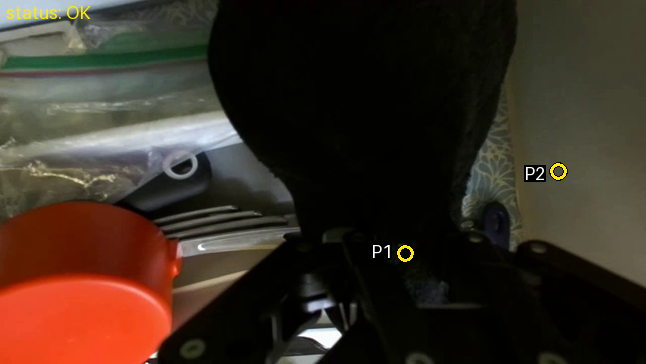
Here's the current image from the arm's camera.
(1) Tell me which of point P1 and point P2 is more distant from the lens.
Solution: I'd go with point P2.
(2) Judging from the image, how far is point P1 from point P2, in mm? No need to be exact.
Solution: About 138 mm.
